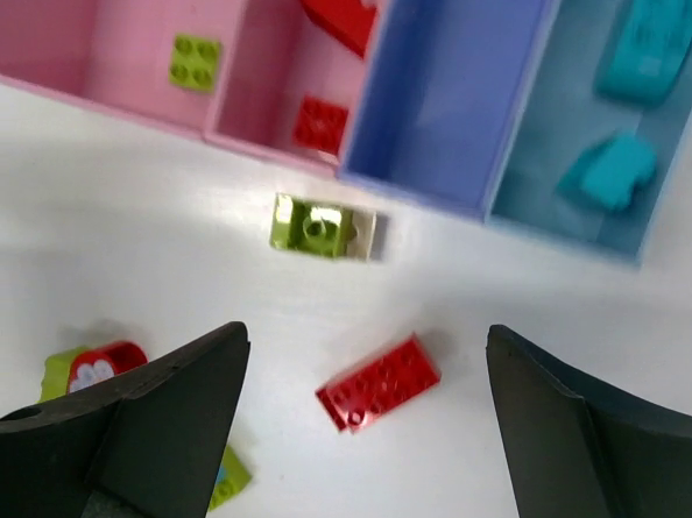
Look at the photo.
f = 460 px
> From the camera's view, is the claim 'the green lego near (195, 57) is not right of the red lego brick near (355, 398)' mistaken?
no
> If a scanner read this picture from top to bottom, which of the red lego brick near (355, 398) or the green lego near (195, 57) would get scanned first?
the green lego
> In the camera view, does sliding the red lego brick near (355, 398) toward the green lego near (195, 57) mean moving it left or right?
left
